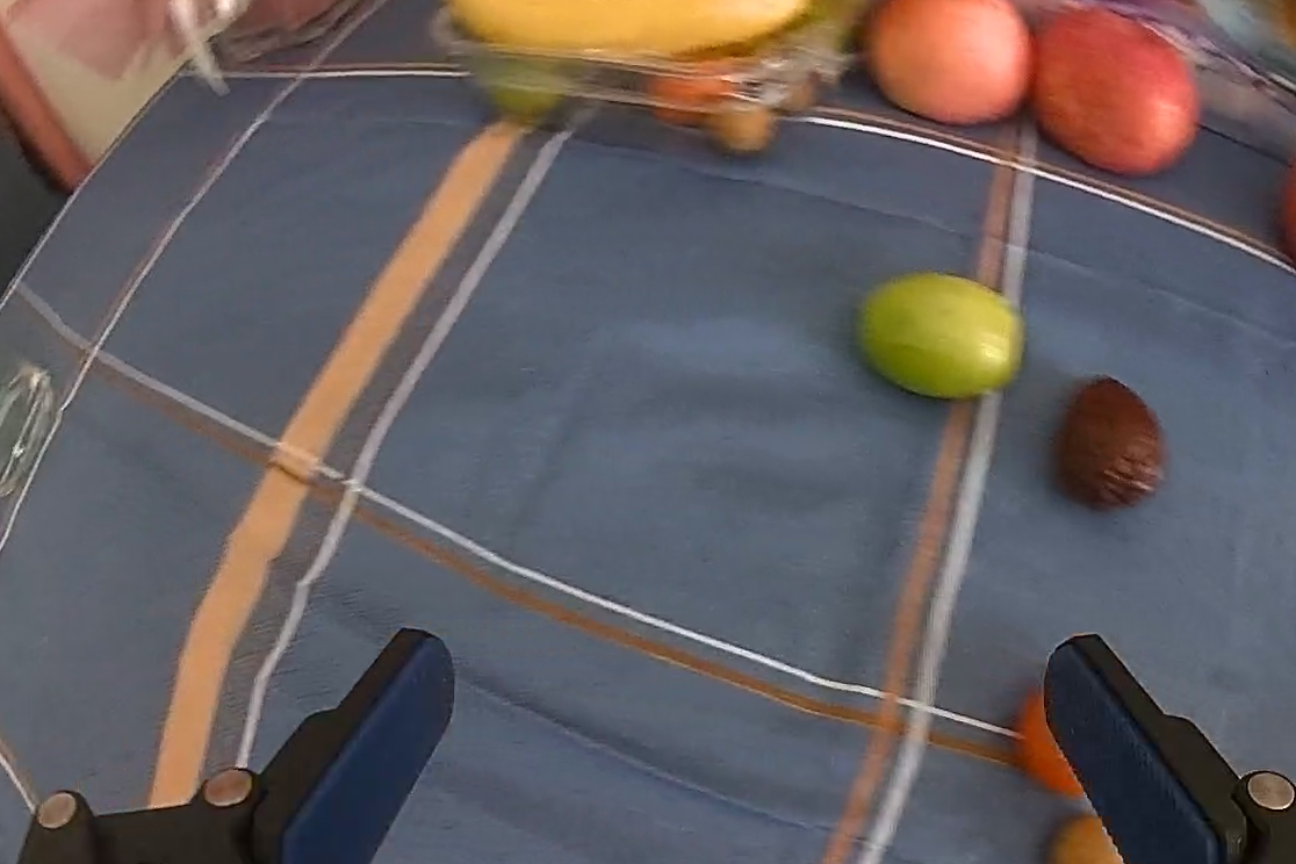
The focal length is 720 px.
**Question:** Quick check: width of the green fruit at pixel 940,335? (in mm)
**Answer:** 51

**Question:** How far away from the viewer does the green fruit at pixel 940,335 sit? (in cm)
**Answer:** 20.4

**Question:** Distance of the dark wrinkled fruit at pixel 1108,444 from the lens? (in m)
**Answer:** 0.190

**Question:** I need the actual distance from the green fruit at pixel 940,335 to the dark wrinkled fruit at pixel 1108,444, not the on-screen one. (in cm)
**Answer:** 6.0

